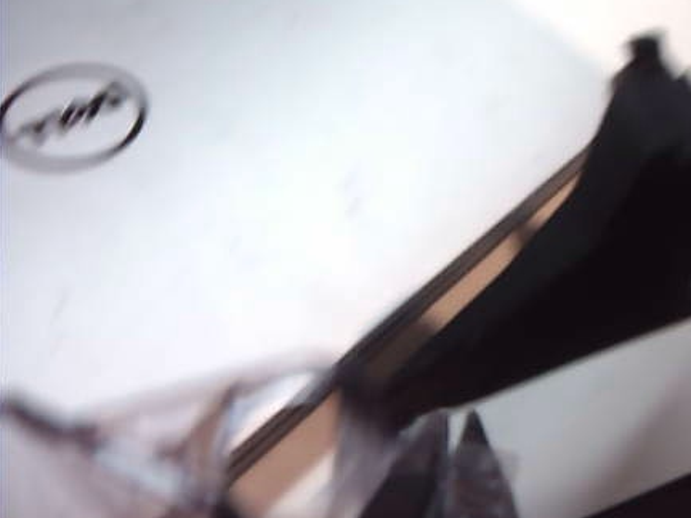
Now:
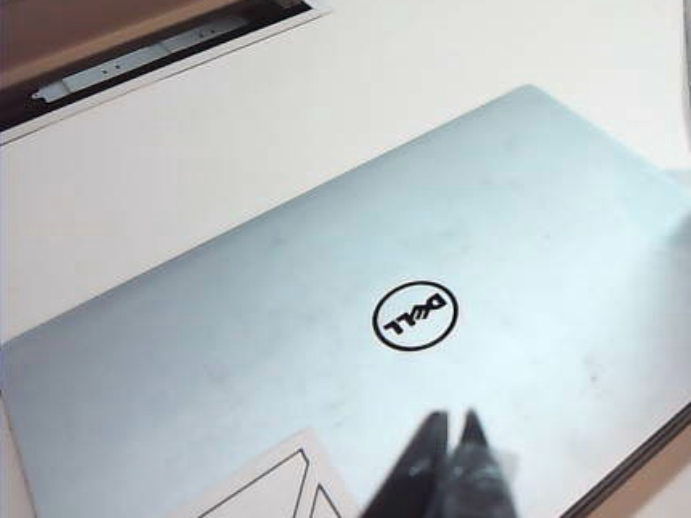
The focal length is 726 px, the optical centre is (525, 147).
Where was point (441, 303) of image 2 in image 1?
[118, 101]
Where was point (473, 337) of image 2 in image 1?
[168, 149]
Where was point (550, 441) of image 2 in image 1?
[285, 292]
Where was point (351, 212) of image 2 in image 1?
out of view
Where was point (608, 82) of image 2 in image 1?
out of view
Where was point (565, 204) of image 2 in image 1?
out of view
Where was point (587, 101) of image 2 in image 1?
out of view
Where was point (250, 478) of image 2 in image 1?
out of view
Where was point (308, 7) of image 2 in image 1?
out of view
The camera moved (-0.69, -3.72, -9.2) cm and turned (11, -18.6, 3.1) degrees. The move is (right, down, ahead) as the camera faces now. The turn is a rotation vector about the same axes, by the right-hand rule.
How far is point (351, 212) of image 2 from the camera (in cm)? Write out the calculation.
In image 1: out of view, so can't triangulate
Depth ≈ 39.6 cm
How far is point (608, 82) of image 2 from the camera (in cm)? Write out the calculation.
In image 1: out of view, so can't triangulate
Depth ≈ 51.6 cm
